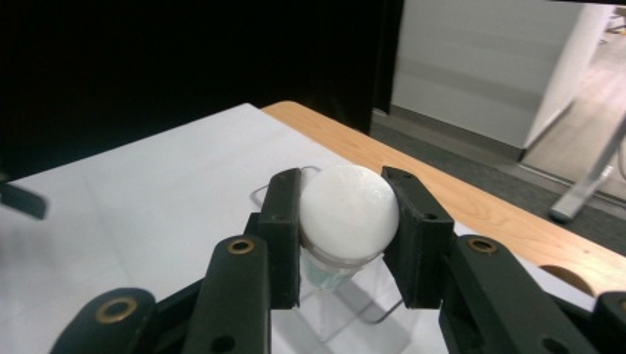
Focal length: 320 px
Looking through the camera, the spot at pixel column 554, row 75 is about 131.2 centimetres away.
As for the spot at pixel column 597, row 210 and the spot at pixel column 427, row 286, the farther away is the spot at pixel column 597, row 210.
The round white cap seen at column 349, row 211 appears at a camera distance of 8.5 centimetres.
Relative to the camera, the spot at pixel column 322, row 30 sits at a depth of 135.6 centimetres.
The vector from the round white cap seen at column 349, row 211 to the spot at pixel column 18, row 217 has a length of 46.9 centimetres.
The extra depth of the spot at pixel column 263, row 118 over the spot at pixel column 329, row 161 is 11.3 centimetres.
